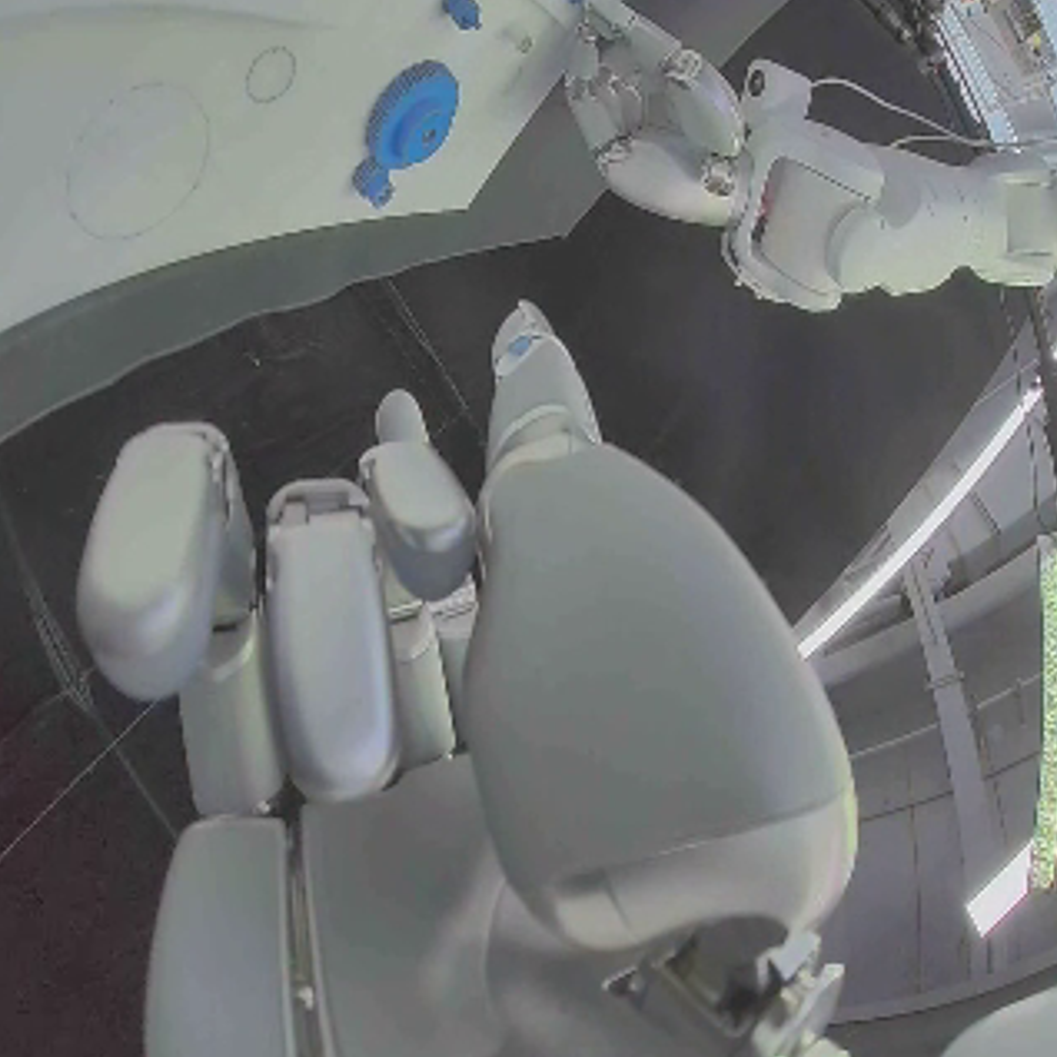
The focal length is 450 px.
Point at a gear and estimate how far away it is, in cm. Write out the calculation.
Position in the image: (413, 117)
Opposite edges: (389, 163), (438, 65)
Size in pixels = √((438 − 389)² + (163 − 65)²) = 110 px
Actual size ≈ 5.4 cm
Depth = focal length × actual size / size in pixels = 450 × 5.4 / 110 = 22.1 cm
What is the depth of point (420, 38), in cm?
18.9
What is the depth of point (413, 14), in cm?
17.2
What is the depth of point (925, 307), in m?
0.751
